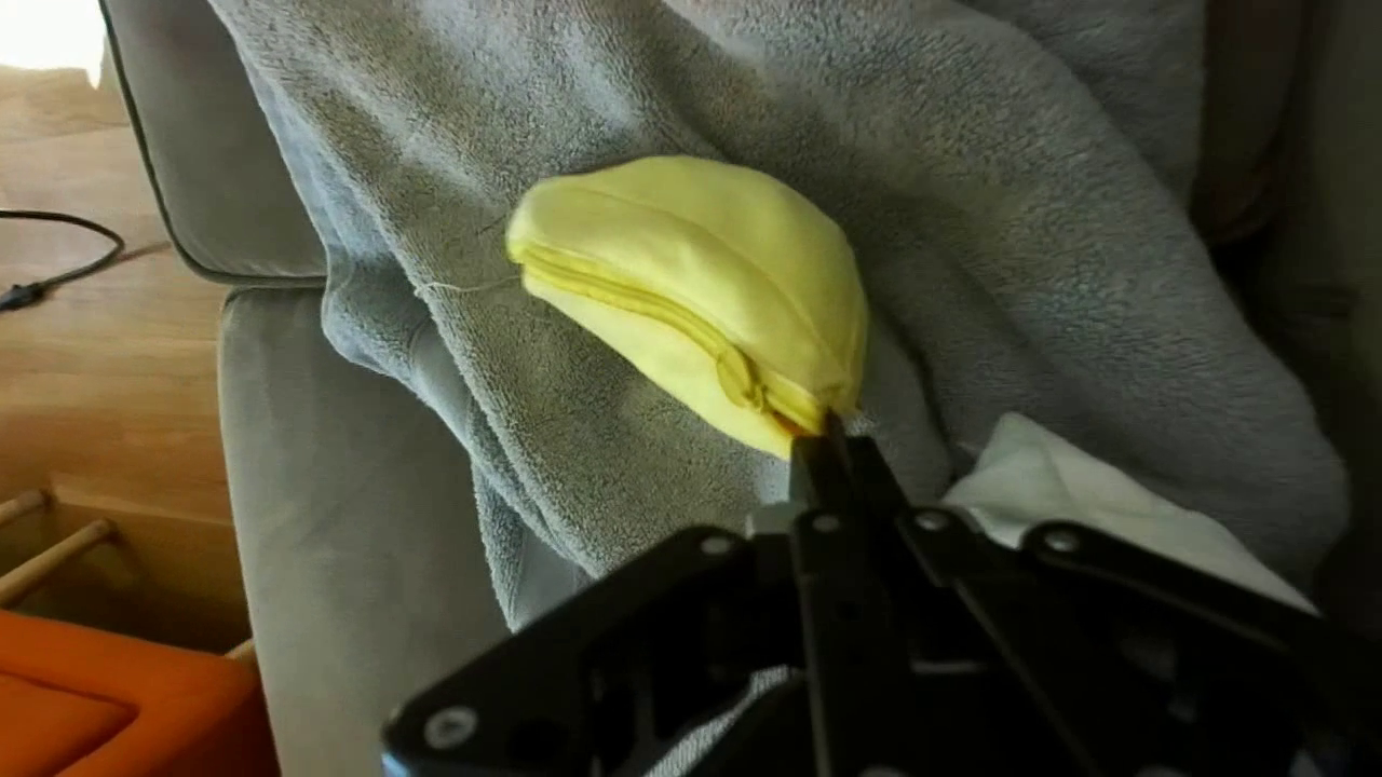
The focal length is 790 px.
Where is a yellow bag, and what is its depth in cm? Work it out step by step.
Location: (680, 281)
Endpoints: (570, 174), (862, 388)
Apparent span = √((862 - 570)² + (388 - 174)²) = 362 px
Real span ≈ 9.1 cm
Depth = focal length × real span / apparent span = 790 × 9.1 / 362 = 19.9 cm
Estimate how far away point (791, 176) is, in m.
0.302
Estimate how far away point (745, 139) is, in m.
0.300
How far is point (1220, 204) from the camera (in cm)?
30.2
